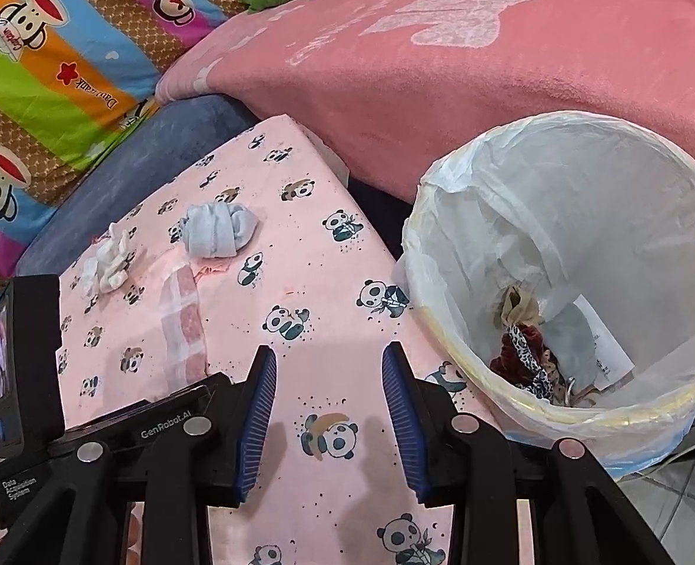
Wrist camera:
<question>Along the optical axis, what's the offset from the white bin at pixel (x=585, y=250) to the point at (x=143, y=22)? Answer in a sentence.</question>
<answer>The range offset of the point at (x=143, y=22) beyond the white bin at pixel (x=585, y=250) is 405 mm.</answer>
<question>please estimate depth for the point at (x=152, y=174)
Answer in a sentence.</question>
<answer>Measured from the camera, the point at (x=152, y=174) is 657 mm away.</answer>
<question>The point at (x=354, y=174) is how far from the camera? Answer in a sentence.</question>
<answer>From the viewpoint of this photo, the point at (x=354, y=174) is 587 mm away.</answer>
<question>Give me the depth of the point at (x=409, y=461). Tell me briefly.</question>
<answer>The point at (x=409, y=461) is at a depth of 83 mm.</answer>
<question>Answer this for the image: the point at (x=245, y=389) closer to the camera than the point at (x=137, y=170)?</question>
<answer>yes</answer>
